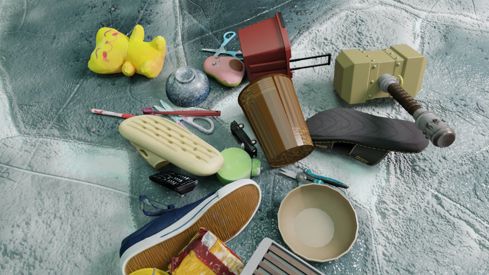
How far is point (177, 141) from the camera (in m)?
0.72
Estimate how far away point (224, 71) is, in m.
0.87
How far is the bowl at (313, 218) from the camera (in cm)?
68.4
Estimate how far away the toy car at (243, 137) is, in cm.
79.1
